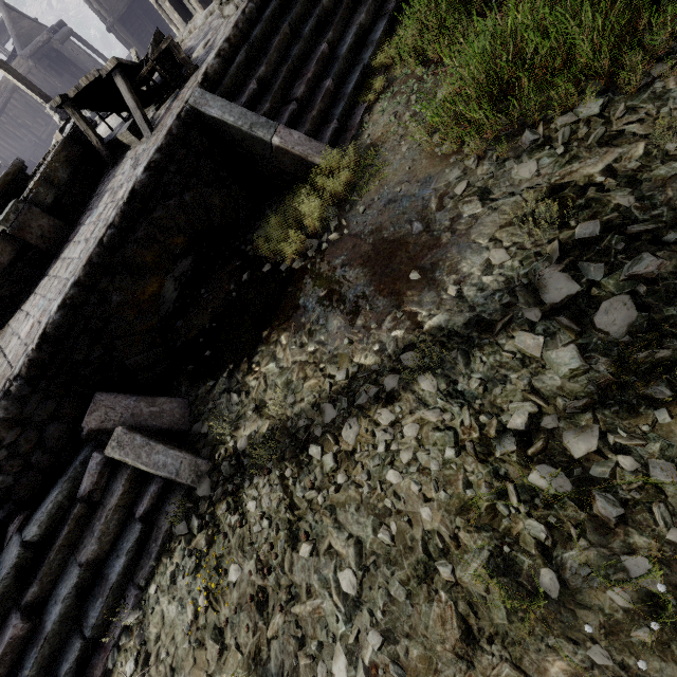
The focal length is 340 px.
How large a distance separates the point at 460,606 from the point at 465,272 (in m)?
2.38

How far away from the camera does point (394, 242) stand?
11.7 ft

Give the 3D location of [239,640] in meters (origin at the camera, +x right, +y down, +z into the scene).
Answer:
(-0.79, 2.43, 2.72)

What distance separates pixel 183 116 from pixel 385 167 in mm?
2820

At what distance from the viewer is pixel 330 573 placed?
8.30ft

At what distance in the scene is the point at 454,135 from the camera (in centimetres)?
371

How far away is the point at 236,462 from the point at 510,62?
4.84m

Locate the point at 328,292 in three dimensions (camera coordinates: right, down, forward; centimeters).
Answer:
(-11, -52, 383)

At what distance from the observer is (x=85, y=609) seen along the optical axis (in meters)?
3.59

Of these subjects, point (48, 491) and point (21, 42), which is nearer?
point (48, 491)

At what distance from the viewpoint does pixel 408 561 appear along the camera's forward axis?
2270 millimetres

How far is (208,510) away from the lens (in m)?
3.49

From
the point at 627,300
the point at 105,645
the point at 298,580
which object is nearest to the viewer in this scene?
the point at 627,300

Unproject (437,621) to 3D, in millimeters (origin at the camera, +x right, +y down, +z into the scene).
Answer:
(599, 1714, 2051)

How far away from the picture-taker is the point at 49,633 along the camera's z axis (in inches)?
133

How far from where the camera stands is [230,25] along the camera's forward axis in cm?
496

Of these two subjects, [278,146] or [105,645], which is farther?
[278,146]

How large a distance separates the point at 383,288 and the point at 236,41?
4.53 meters

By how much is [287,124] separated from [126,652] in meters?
6.46

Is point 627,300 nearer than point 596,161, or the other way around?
point 627,300

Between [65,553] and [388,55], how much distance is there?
765 centimetres

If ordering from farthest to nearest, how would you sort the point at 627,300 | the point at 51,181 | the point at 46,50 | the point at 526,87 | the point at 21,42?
the point at 46,50 > the point at 21,42 > the point at 51,181 > the point at 526,87 > the point at 627,300

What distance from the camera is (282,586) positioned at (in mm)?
2699
